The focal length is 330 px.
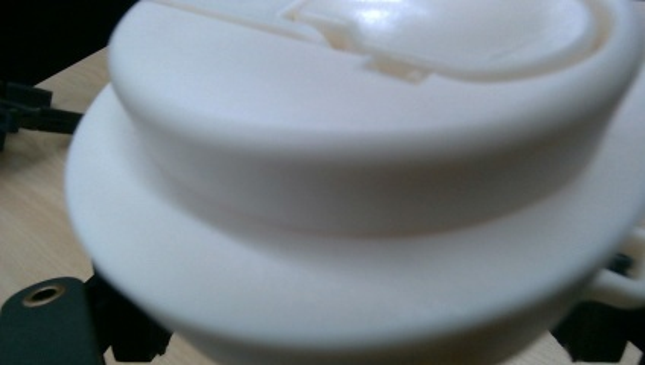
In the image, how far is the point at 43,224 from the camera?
271mm

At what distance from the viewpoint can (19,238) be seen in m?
0.265

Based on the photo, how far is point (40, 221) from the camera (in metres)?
0.274

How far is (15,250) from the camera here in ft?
0.843

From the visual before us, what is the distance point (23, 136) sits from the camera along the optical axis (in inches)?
14.48

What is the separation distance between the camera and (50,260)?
244 millimetres

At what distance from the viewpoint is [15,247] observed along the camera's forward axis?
25.9 cm

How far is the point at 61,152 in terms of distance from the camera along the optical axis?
1.099 ft
